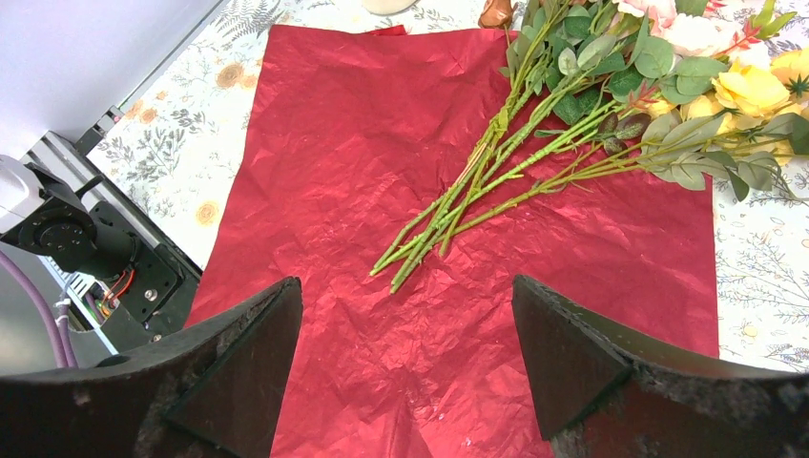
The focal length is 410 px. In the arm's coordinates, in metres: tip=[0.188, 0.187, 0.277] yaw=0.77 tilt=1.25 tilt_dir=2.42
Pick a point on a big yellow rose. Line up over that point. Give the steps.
Big yellow rose: pixel (751, 91)
Spot straight below the gripper: (476, 350)
Gap right in the image ≈ 0.258 m
Gap up in the image ≈ 0.208 m
Image right, in the arm's axes = (cos(yaw), sin(yaw)) = (cos(0.77), sin(0.77)) = (0.718, 0.696)
Image up, in the arm's axes = (-sin(yaw), cos(yaw)) = (-0.696, 0.718)
Move = gap right × image right + gap up × image up = 0.258 × (0.718, 0.696) + 0.208 × (-0.696, 0.718) = (0.040, 0.329) m
New position = tip + move = (0.188, 0.187) + (0.040, 0.329) = (0.228, 0.516) m
Length of the move = √(0.040² + 0.329²) = 0.331 m
Lined up already (within 0.02 m)? 0.331 ≥ 0.02, so no
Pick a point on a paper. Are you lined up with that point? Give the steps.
Paper: pixel (375, 109)
Spot straight below the gripper: (476, 350)
Gap right in the image ≈ -0.106 m
Gap up in the image ≈ 0.291 m
Image right, in the arm's axes = (cos(yaw), sin(yaw)) = (cos(0.77), sin(0.77)) = (0.718, 0.696)
Image up, in the arm's axes = (-sin(yaw), cos(yaw)) = (-0.696, 0.718)
Move = gap right × image right + gap up × image up = -0.106 × (0.718, 0.696) + 0.291 × (-0.696, 0.718) = (-0.279, 0.135) m
New position = tip + move = (0.188, 0.187) + (-0.279, 0.135) = (-0.091, 0.322) m
Length of the move = √((-0.279)² + 0.135²) = 0.310 m
Lined up (within 0.02 m)? 0.310 ≥ 0.02, so no
